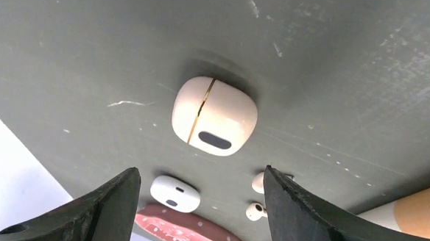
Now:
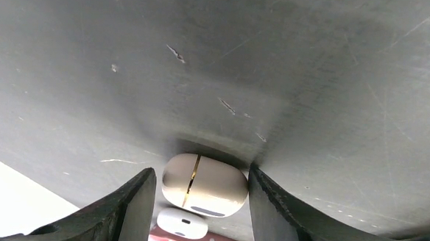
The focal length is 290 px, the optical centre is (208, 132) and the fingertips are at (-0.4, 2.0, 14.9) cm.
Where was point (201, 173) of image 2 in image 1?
[215, 92]
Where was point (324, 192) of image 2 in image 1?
[327, 134]
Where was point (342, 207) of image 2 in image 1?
[340, 156]
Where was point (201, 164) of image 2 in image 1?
[214, 87]
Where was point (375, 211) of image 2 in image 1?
[372, 161]
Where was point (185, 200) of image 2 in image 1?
[195, 125]
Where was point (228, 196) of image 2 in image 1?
[238, 120]
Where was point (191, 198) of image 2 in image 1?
[200, 120]
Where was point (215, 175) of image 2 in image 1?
[227, 96]
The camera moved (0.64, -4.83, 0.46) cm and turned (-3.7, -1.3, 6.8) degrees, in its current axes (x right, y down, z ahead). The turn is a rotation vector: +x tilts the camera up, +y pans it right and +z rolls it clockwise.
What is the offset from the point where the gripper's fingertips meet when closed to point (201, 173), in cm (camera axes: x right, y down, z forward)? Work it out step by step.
Same point in image 1: (215, 92)
Lens distortion: small
Without the rotation = (215, 92) rotated by (3.7, 1.3, -6.8) degrees = (216, 72)
Parallax in y = 72 − 173 = -101 px
Pixels from centre = 72 − 132 = -60 px
Depth = (focal length × move down − pixels from centre × move ahead) ÷ parallax = (290 × (-4.83) − (-60) × 0.46) ÷ (-101) = (-1400.7 − (-27.6)) ÷ (-101) = -1373.1 ÷ (-101) = 13.6 cm
Right of the camera = (x − centre x) × depth ÷ focal length = (201 − 208) × 13.6 ÷ 290 = -0.3 cm
Down from the camera = (y − centre y) × depth ÷ focal length = (173 − 132) × 13.6 ÷ 290 = 1.9 cm
From the fingertips = (right, down, depth) − fingertips = (-0.3, 1.9, 13.6) − (-0.4, 2.0, 14.9) = (0.1, -0.1, -1.3) cm
Is that point where the fingertips would close? maybe
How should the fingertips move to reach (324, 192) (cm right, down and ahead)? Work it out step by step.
Same point in image 1: (327, 134)
Lens distortion: small
Without the rotation = (327, 134) rotated by (3.7, 1.3, -6.8) degrees = (333, 101)
Parallax in y = 101 − 192 = -91 px
Pixels from centre = 101 − 132 = -31 px
Depth = (focal length × move down − pixels from centre × move ahead) ÷ parallax = (290 × (-4.83) − (-31) × 0.46) ÷ (-91) = (-1400.7 − (-14.26)) ÷ (-91) = -1386.44 ÷ (-91) = 15.2 cm
Right of the camera = (x − centre x) × depth ÷ focal length = (324 − 208) × 15.2 ÷ 290 = 6.1 cm
Down from the camera = (y − centre y) × depth ÷ focal length = (192 − 132) × 15.2 ÷ 290 = 3.1 cm
From the fingertips = (right, down, depth) − fingertips = (6.1, 3.1, 15.2) − (-0.4, 2.0, 14.9) = (6.5, 1.1, 0.3) cm
Is that point where the fingertips would close? no
